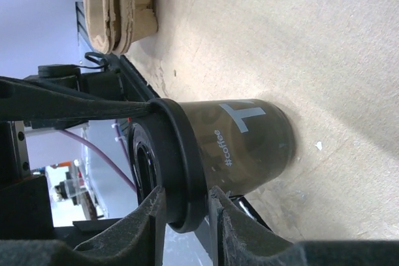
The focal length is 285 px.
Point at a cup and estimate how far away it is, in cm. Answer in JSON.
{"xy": [241, 147], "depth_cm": 17.4}
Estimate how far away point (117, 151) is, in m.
0.59
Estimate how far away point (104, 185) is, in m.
0.81
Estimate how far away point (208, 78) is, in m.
0.28
